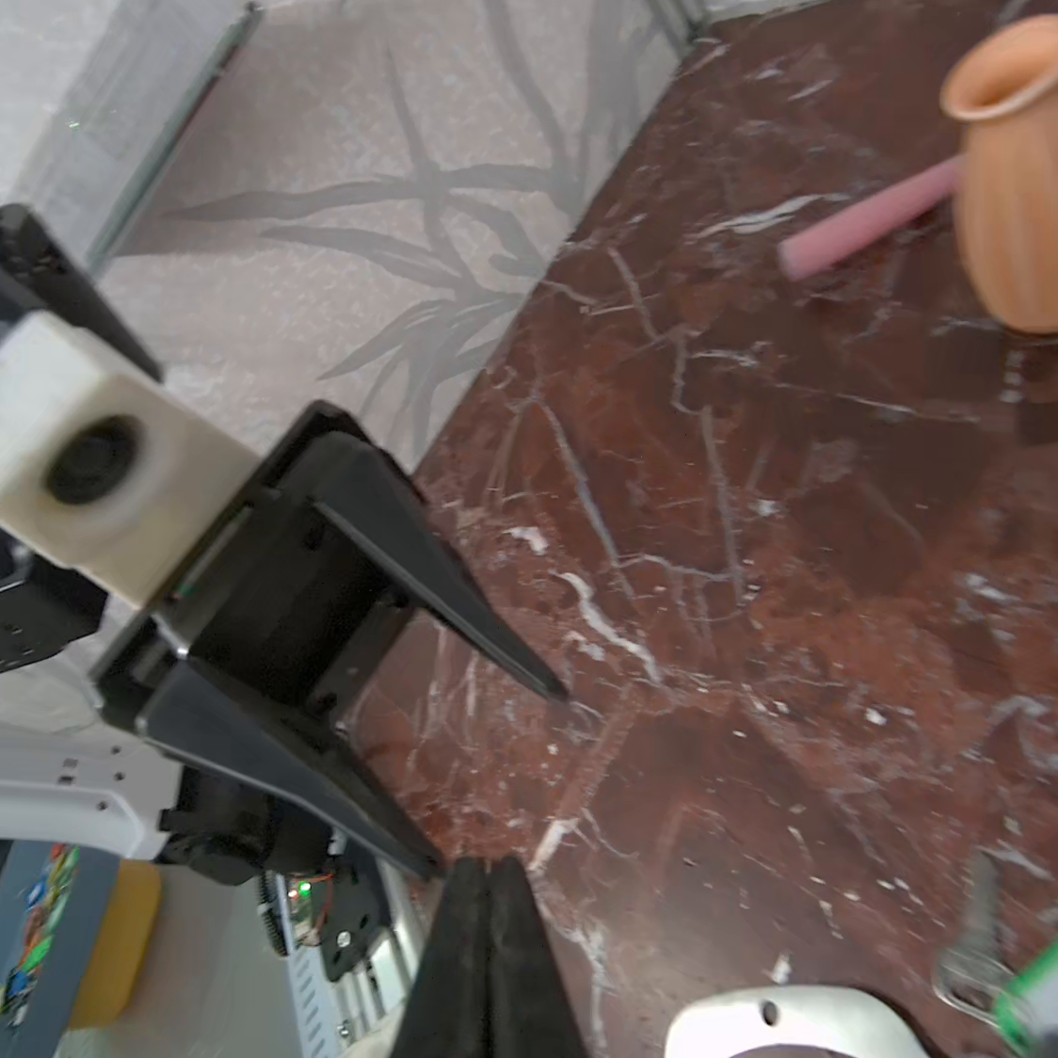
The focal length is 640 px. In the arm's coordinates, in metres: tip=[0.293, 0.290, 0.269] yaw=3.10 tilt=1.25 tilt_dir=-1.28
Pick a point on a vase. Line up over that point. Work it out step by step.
Vase: at (1050, 200)
Spot straight below the gripper: (938, 970)
Gap right in the image ≈ 0.149 m
Gap up in the image ≈ 0.225 m
Image right, in the arm's axes = (cos(yaw), sin(yaw)) = (cos(3.10), sin(3.10)) = (-0.999, 0.042)
Image up, in the arm's axes = (-sin(yaw), cos(yaw)) = (-0.042, -0.999)
Move = gap right × image right + gap up × image up = 0.149 × (-0.999, 0.042) + 0.225 × (-0.042, -0.999) = (-0.158, -0.219) m
Goal = tip + move = (0.293, 0.290) + (-0.158, -0.219) = (0.135, 0.071) m
Length of the move = √((-0.158)² + (-0.219)²) = 0.270 m
Lined up before moving (within 0.02 m)? 0.270 ≥ 0.02, so no
